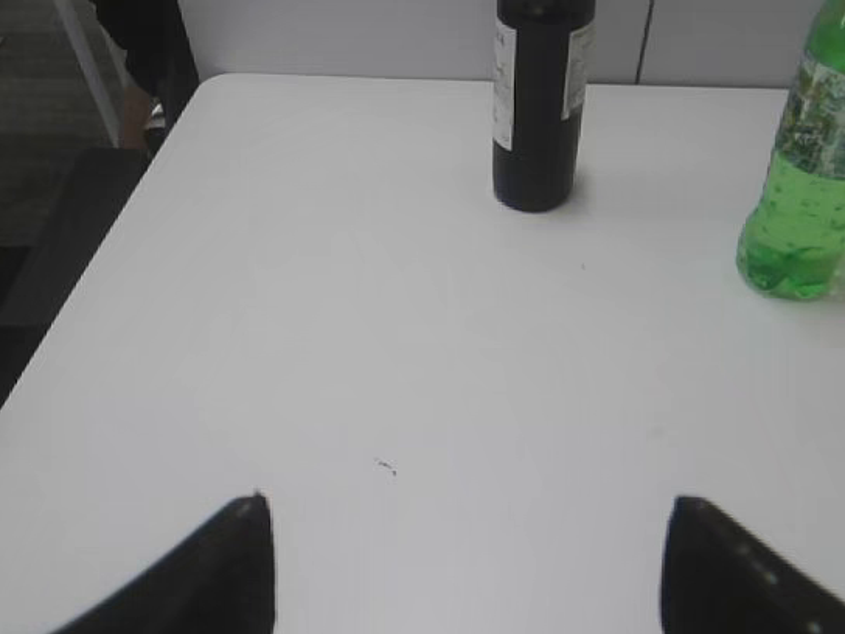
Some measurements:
the wine bottle at (542, 34) in-plane fingertip correction:
Right: 0.05 metres / up: 0.09 metres.
tool tip to the wine bottle at (542, 34) along axis:
0.37 metres.
